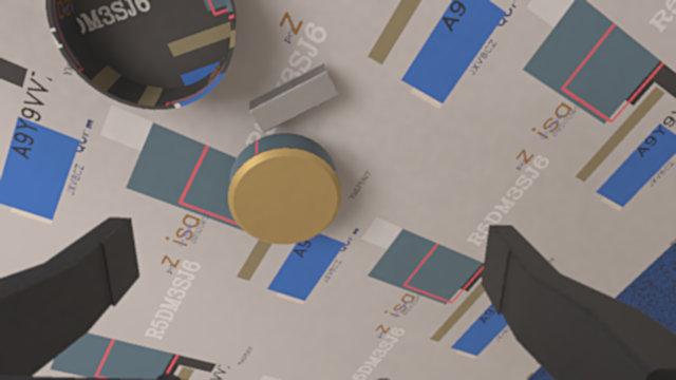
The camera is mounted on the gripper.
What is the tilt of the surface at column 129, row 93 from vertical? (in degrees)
1
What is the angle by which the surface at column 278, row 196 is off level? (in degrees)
0
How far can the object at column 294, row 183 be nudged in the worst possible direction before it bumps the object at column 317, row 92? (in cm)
0.9
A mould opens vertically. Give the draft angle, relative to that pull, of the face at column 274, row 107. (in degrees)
89
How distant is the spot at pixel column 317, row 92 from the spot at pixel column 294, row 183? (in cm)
6.7
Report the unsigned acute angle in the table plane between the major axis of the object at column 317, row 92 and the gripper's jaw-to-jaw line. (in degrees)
26
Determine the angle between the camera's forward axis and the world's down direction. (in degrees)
32
